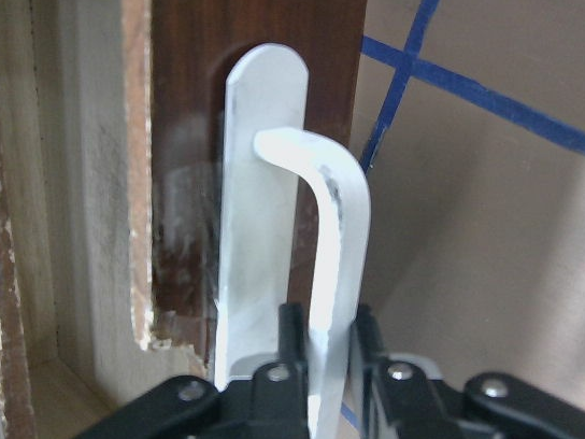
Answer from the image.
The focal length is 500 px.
Looking through the camera, the handle at x=341, y=222 is about 11.8 centimeters away.
Between the surface at x=273, y=183 and the handle at x=341, y=222, the distance is 2.7 centimeters.
In camera coordinates, the surface at x=332, y=227 has a depth of 11.9 centimeters.
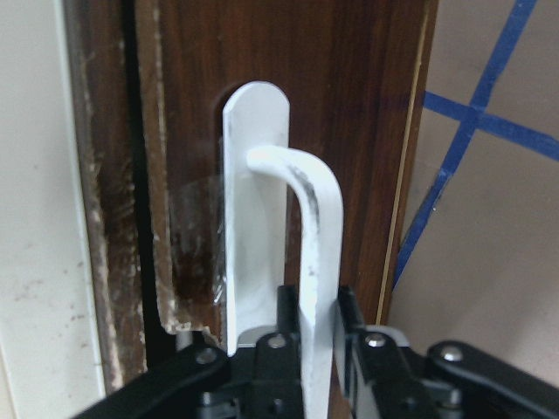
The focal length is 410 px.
Looking through the camera, the white bar at x=316, y=236 is about 12.7 centimeters away.
Between the surface at x=421, y=321 and the white bar at x=316, y=236, the distance is 19.9 centimeters.
In camera coordinates, the surface at x=196, y=272 has a depth of 13.9 centimeters.
